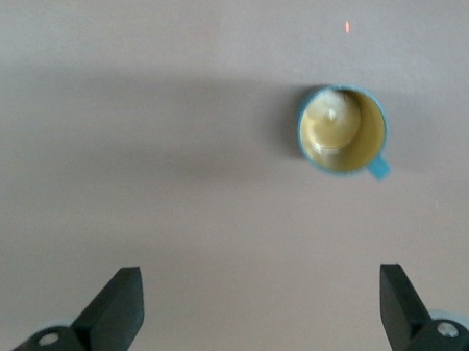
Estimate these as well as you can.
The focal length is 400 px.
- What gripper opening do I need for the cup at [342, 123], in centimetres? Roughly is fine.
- 10 centimetres wide.
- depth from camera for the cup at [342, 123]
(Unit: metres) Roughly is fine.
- I'd say 0.45 metres.
